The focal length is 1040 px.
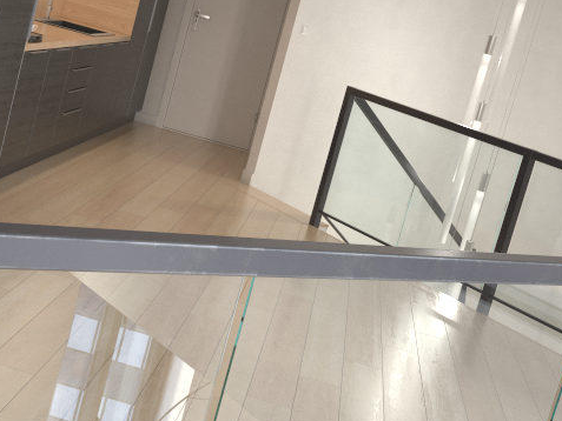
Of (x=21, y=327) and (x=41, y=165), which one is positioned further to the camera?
(x=41, y=165)

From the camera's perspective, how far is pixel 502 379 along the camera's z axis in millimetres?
2260

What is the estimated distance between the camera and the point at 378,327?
1.94m

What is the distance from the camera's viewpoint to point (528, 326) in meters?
2.26

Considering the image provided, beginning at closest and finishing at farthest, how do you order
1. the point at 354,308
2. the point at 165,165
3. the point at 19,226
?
1. the point at 19,226
2. the point at 354,308
3. the point at 165,165

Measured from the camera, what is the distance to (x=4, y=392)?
1470mm

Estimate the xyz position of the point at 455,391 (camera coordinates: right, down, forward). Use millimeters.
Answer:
(354, 367, 2164)

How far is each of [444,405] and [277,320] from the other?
0.56m

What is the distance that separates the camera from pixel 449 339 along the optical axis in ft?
6.87

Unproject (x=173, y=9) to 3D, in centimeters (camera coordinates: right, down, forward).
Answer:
(-99, -185, 949)

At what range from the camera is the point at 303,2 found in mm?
7834

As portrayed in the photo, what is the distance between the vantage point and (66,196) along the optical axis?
621 centimetres

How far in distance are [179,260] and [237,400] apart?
33 centimetres

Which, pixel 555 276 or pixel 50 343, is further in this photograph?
pixel 555 276

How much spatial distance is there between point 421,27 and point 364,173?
2.26 meters

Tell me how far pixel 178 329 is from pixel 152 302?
0.25 ft

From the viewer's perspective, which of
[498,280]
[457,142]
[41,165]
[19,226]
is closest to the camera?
[19,226]

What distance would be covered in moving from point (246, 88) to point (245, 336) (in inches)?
313

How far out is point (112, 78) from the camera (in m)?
8.12

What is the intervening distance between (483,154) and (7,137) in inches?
110

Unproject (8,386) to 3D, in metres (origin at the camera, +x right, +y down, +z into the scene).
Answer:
(-0.38, 0.25, 1.47)

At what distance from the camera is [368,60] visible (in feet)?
27.8

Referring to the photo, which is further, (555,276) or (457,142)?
(457,142)
